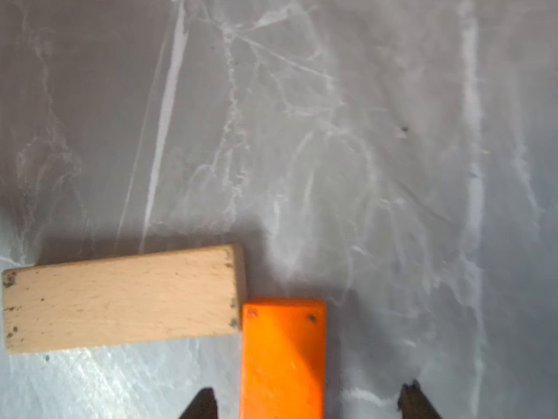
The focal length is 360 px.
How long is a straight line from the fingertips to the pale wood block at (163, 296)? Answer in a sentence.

The separation between the fingertips and the pale wood block at (163, 296) measures 69 mm.

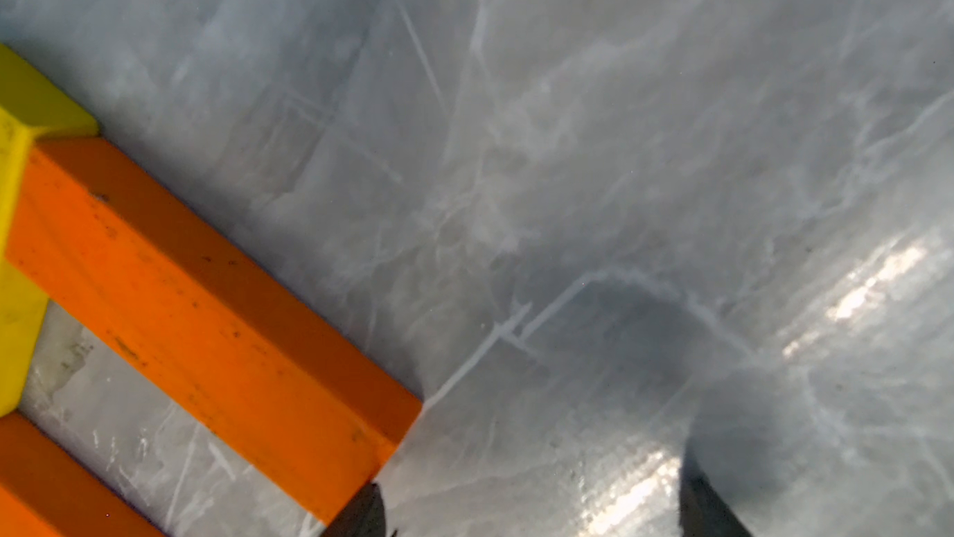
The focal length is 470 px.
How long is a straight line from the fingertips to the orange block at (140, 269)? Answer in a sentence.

The separation between the fingertips and the orange block at (140, 269) measures 91 mm.

